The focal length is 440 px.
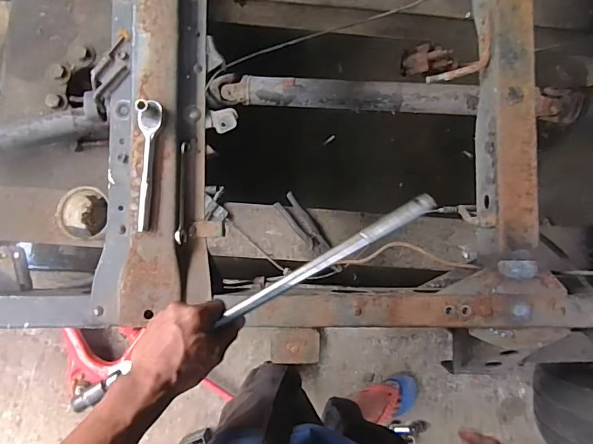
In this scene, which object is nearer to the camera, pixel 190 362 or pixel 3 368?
pixel 190 362

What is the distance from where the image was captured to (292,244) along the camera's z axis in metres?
1.036

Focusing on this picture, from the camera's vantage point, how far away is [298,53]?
55.37 inches

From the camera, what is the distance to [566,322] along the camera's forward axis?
25.89 inches

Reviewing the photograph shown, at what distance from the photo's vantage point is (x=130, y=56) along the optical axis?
0.672 m

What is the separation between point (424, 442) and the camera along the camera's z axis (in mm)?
1239

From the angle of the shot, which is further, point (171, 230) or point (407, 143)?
point (407, 143)

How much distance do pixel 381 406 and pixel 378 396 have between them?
2.7cm

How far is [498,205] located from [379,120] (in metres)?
0.801

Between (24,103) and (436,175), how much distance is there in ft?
3.887

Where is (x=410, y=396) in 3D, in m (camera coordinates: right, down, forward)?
(0.323, 0.497, 1.250)

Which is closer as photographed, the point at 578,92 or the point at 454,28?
the point at 578,92

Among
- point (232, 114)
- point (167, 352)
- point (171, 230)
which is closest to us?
point (167, 352)

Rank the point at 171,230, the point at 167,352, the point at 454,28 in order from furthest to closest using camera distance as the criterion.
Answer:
the point at 454,28
the point at 171,230
the point at 167,352

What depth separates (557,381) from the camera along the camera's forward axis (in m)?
0.920

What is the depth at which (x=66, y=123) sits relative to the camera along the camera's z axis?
3.221ft

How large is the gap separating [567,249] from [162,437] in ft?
3.819

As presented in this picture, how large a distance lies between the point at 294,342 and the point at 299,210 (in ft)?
1.423

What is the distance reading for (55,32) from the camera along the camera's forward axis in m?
1.070

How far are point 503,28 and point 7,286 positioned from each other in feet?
2.855

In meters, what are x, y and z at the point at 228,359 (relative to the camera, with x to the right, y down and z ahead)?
(-0.197, 0.398, 1.274)

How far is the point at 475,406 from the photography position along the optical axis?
1.254 m

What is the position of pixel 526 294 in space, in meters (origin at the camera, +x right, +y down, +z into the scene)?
(0.349, 0.110, 0.667)
